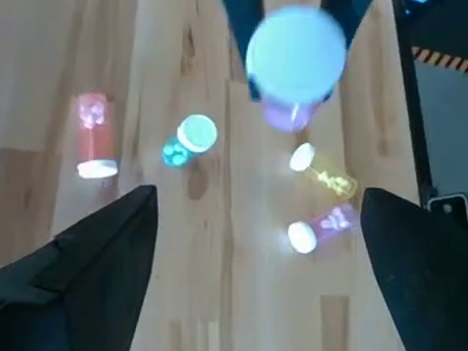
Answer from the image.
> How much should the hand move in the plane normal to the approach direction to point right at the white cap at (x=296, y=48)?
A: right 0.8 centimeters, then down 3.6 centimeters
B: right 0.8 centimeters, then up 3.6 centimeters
B: right 0.8 centimeters, then up 3.6 centimeters
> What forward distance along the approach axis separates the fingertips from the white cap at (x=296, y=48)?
2.3 centimeters.
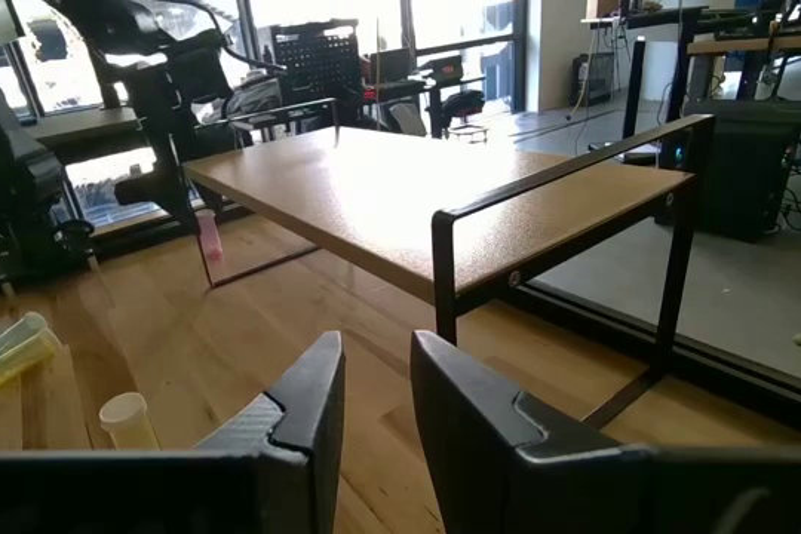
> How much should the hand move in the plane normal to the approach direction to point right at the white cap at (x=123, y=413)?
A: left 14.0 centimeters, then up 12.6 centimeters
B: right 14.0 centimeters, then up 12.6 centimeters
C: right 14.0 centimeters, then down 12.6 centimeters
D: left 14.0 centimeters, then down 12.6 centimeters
D: left 14.0 centimeters, then down 12.6 centimeters
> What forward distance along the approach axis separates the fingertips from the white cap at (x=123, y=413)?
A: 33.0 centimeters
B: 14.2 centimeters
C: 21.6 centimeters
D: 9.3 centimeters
B: 14.2 centimeters
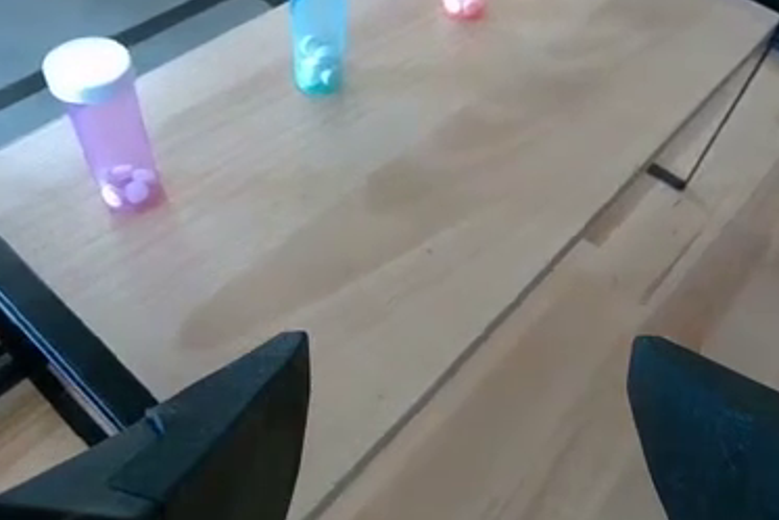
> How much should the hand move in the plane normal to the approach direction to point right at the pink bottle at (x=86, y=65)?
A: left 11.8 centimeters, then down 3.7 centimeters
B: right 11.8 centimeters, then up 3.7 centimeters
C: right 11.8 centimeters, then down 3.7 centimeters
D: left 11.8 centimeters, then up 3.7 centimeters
D: left 11.8 centimeters, then up 3.7 centimeters
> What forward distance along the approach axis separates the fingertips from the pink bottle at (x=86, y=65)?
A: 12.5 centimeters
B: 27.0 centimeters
A: 12.5 centimeters
